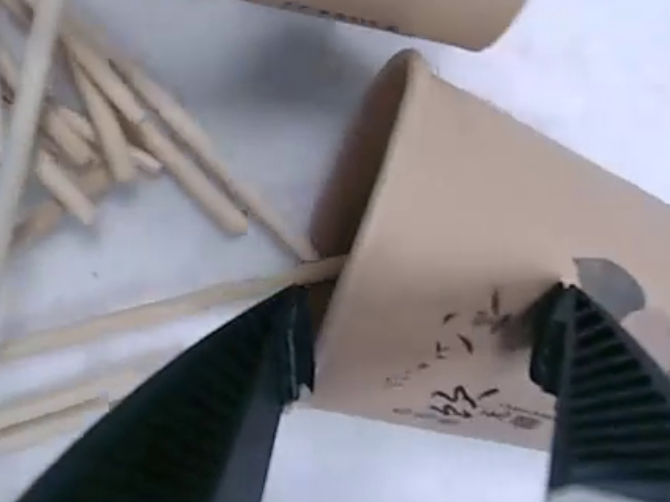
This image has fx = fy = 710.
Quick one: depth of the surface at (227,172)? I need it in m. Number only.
0.172
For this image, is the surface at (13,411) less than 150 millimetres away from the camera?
No
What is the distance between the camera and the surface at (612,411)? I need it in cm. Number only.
9.6
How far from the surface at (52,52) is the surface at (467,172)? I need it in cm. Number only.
10.2
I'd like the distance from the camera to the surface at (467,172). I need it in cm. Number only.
13.4
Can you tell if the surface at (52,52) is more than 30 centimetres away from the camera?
No
